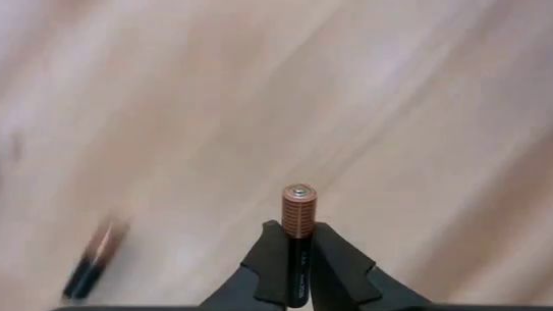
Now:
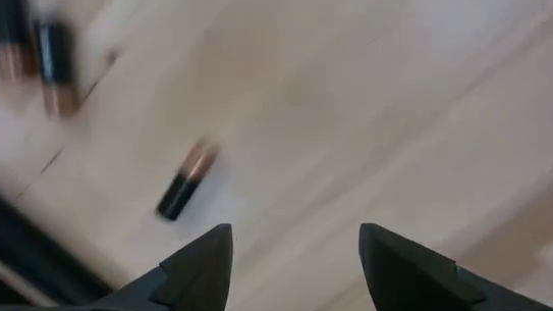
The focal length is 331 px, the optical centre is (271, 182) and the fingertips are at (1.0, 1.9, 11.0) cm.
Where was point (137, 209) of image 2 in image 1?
[44, 291]
